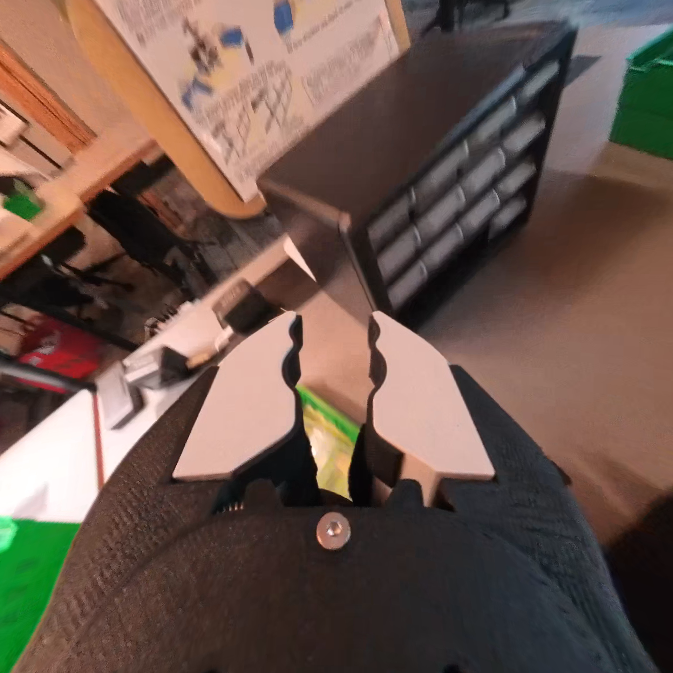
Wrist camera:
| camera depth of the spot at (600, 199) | 37.7cm |
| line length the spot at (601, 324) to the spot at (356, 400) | 28.4cm |
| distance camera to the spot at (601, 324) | 30.6cm |
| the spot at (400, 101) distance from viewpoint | 26.2cm |
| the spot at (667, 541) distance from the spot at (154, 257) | 224.9cm |
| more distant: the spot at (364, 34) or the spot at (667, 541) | the spot at (364, 34) |
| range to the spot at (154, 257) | 182.4cm |
